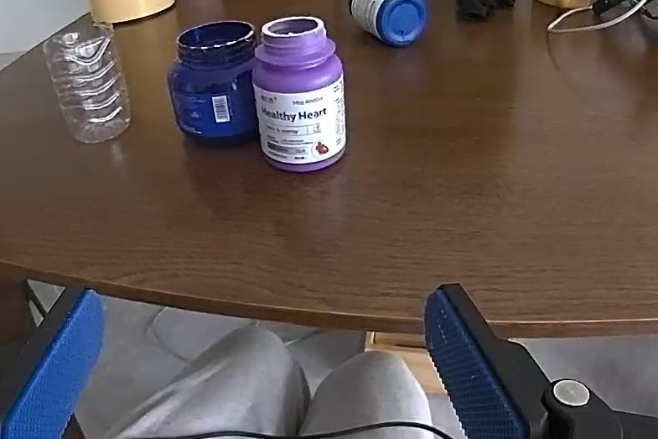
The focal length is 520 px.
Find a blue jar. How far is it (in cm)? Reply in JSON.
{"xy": [214, 69], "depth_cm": 37.9}
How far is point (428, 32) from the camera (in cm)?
57.9
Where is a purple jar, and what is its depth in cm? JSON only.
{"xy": [297, 72], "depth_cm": 33.2}
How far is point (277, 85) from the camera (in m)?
0.338
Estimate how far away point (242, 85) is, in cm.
38.1
